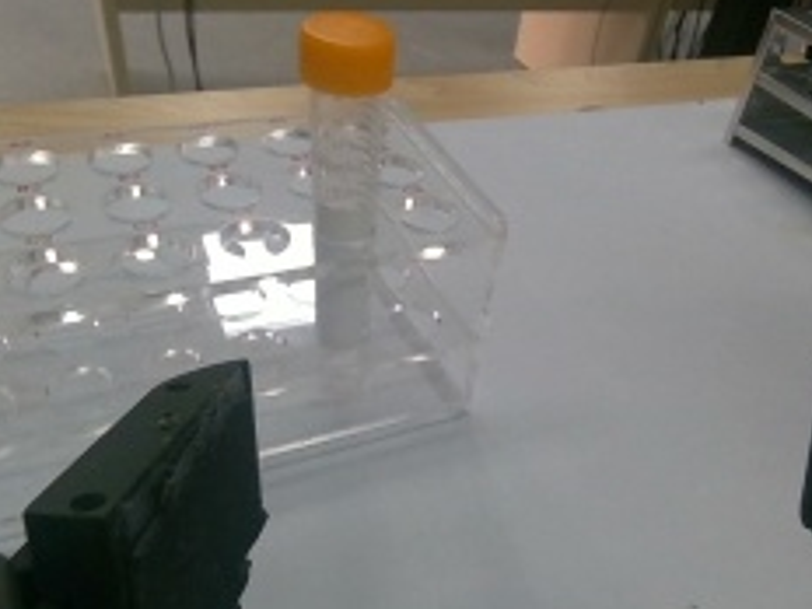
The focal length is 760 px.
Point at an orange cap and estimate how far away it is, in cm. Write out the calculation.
Pixel: (344, 36)
Edge pixels: (302, 54), (393, 54)
Size in pixels = 393 − 302 = 91 px
Physical size ≈ 1.9 cm
Depth = focal length × physical size ÷ size in pixels = 760 × 1.9 ÷ 91 = 15.9 cm
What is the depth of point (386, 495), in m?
0.228
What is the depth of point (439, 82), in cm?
49.2
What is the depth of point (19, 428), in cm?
18.8
